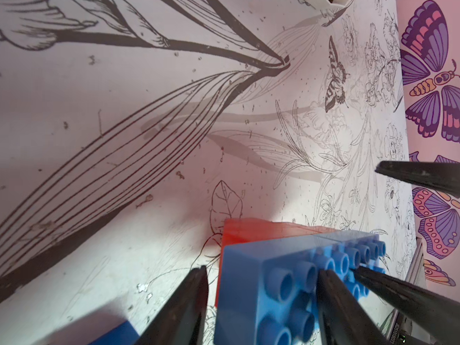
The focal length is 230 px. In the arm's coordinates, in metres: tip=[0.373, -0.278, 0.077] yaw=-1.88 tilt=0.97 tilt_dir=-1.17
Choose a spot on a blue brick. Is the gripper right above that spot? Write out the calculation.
Blue brick: at (266, 299)
Where the gripper would land: (264, 282)
Error right in the picture ≈ -0.015 m
Error up in the picture ≈ 0.004 m
Picture right, in the arm's axes = (cos(yaw), sin(yaw)) = (cos(-1.88), sin(-1.88)) = (-0.304, -0.953)
Picture up, in the arm's axes = (-sin(yaw), cos(yaw)) = (0.953, -0.304)
Move = error right × picture right + error up × picture up = -0.015 × (-0.304, -0.953) + 0.004 × (0.953, -0.304) = (0.008, 0.013) m
Goal = tip + move = (0.373, -0.278) + (0.008, 0.013) = (0.381, -0.265) m
Length of the move = √(0.008² + 0.013²) = 0.015 m
Lined up (within 0.02 m)? 0.015 < 0.02, so yes
